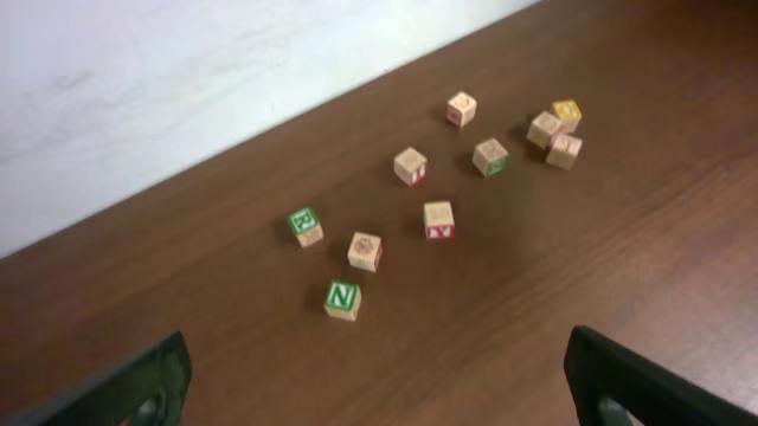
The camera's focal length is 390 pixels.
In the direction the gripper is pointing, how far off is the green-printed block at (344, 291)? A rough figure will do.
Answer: Roughly 25 cm.
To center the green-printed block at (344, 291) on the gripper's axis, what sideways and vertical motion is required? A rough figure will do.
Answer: The gripper should go 4 cm to the left and 18 cm down.
